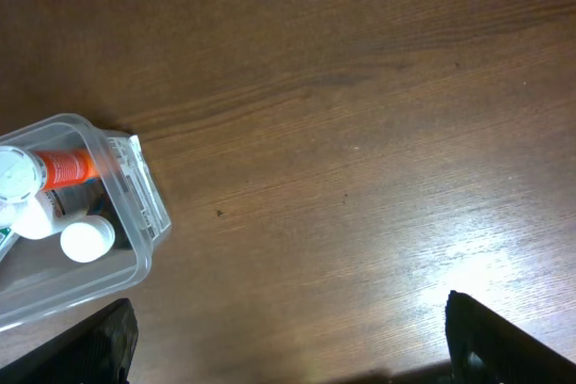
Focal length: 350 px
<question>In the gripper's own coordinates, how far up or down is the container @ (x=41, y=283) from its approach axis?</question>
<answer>down by 6.7 inches</answer>
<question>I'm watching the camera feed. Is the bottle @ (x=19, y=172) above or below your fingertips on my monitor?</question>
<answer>above</answer>
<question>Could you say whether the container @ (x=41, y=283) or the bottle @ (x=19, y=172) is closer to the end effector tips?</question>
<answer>bottle</answer>
